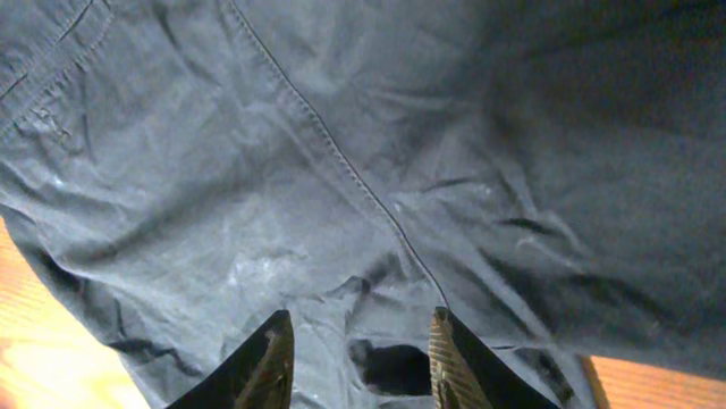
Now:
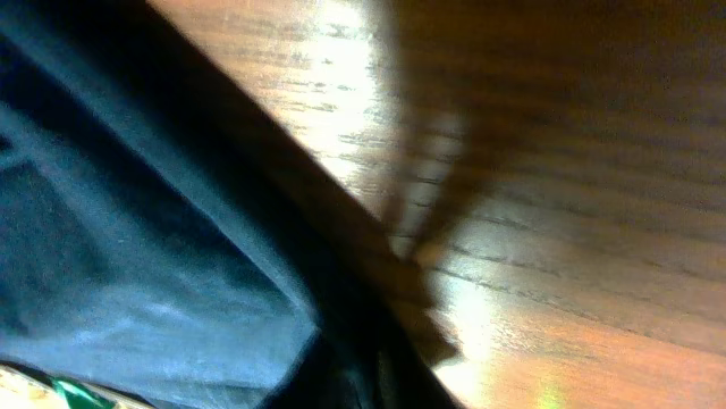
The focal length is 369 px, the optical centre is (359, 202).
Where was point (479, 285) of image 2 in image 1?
out of view
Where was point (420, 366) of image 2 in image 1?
on the gripper
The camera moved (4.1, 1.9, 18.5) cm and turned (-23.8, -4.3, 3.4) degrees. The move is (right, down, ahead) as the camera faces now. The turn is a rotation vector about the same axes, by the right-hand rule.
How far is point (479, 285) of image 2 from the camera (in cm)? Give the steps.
In image 1: out of view, so can't triangulate
Depth ≈ 7.6 cm
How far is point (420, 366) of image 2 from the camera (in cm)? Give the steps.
In image 1: it moves with the camera, so can't triangulate
Depth ≈ 6.4 cm
